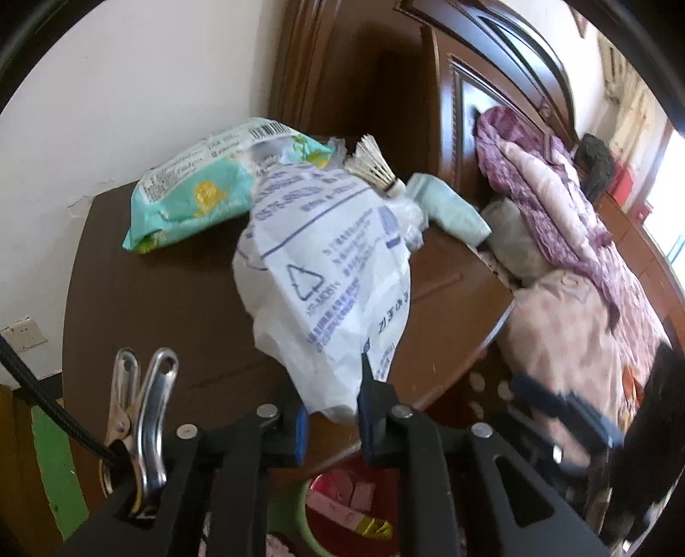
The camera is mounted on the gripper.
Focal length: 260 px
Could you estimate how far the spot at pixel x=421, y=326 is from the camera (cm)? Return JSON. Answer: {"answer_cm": 21.0}
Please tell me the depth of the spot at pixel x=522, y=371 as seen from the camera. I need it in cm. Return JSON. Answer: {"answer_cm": 26.2}
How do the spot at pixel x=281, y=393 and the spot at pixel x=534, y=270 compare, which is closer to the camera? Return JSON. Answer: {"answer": "spot at pixel x=281, y=393"}
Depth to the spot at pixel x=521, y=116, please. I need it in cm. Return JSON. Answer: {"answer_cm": 41.8}
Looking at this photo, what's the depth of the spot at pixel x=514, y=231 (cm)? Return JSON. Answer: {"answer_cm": 35.9}
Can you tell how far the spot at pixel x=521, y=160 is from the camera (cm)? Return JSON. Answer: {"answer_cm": 34.6}
